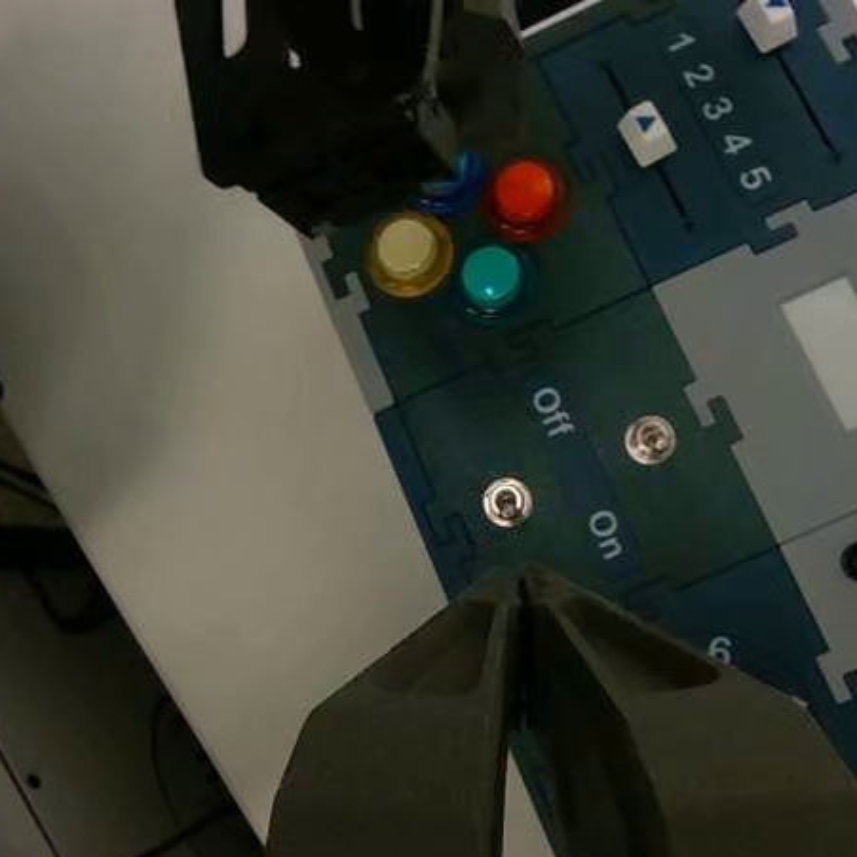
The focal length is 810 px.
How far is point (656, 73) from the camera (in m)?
0.293
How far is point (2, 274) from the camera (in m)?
0.425
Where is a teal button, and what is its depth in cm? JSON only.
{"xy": [493, 270], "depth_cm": 28.3}
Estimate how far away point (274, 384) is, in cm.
39.0
